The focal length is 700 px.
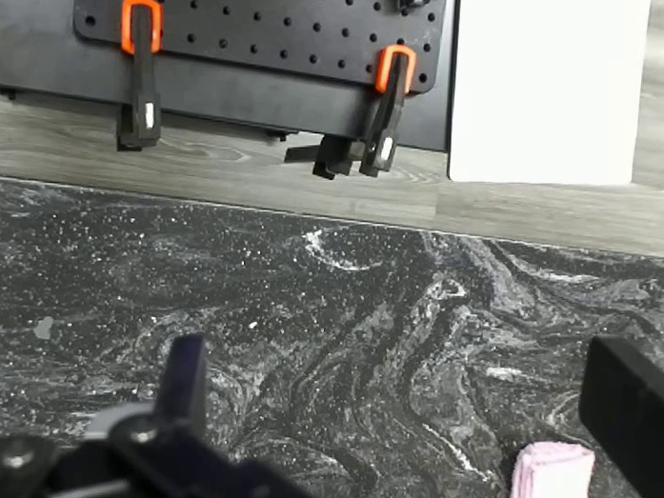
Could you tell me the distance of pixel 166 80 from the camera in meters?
0.544

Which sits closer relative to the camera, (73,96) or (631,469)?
(631,469)

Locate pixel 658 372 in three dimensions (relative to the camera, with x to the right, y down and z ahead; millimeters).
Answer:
(63, 24, 142)

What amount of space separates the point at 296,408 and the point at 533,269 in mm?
239

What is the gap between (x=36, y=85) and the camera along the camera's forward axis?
19.65 inches

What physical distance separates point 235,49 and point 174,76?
52 millimetres

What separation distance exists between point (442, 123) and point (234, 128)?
25.8 cm

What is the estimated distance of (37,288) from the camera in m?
0.468

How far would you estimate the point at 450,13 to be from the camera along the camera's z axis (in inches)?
24.85

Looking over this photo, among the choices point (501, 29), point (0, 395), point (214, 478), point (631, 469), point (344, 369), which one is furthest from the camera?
point (501, 29)

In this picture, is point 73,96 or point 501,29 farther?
point 501,29

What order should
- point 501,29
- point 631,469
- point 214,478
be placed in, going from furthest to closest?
point 501,29 > point 631,469 > point 214,478

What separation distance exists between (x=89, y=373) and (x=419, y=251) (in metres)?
0.275

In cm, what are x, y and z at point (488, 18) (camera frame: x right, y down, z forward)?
(13.5, -20.3, 64.5)

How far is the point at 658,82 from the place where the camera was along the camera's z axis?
1.414m

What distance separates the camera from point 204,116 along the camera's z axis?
0.565 metres

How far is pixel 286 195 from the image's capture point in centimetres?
94.6

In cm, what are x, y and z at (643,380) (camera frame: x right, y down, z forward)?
(5.9, 2.5, 14.0)

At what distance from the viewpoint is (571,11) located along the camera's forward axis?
0.677 metres

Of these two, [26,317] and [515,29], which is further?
[515,29]

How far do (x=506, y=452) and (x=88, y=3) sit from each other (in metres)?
0.508

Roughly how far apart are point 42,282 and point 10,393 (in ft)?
0.270

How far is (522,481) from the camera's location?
0.623m
